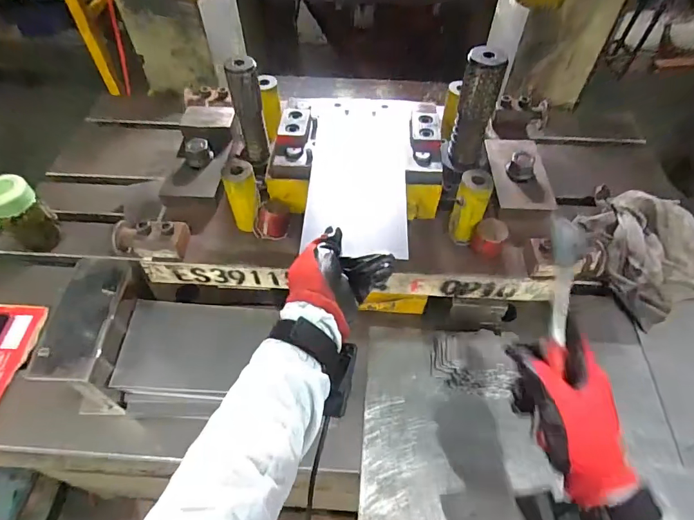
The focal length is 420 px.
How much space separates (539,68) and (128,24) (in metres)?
0.903

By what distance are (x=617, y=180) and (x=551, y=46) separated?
0.317 m

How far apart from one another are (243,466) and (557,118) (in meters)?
1.046

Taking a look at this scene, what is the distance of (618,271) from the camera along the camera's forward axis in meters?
0.699

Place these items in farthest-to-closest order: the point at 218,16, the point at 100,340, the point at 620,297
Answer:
the point at 218,16
the point at 620,297
the point at 100,340

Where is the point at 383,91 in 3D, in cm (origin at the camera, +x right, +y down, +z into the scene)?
(12.2, -56.5, 142.3)

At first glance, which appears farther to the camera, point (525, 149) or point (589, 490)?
point (525, 149)

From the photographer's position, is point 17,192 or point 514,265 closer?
point 514,265

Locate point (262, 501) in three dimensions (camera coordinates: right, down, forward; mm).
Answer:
(-56, 160, 282)

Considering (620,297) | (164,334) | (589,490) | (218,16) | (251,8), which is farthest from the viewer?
(251,8)

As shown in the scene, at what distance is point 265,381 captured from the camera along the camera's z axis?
331 mm

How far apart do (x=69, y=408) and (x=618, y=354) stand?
82.9cm

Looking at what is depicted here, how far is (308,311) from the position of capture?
0.369 metres

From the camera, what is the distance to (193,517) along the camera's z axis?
0.260 meters

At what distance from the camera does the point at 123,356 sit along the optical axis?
540 mm

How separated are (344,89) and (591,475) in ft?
4.538

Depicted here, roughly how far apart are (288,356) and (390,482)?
283 mm

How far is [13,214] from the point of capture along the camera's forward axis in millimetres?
676

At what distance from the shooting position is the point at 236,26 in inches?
42.47

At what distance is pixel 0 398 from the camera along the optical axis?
588 mm

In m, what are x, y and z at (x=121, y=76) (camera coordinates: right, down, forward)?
(-0.631, -0.514, 1.187)

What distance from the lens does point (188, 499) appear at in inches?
10.71

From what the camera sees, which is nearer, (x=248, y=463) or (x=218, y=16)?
(x=248, y=463)
